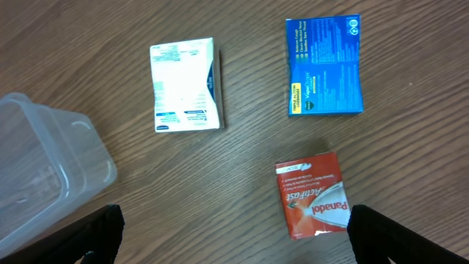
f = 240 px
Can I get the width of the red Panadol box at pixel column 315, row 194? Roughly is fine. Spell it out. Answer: seven centimetres
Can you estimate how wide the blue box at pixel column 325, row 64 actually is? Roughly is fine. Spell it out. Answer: eight centimetres
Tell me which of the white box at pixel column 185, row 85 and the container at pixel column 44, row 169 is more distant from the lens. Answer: the container
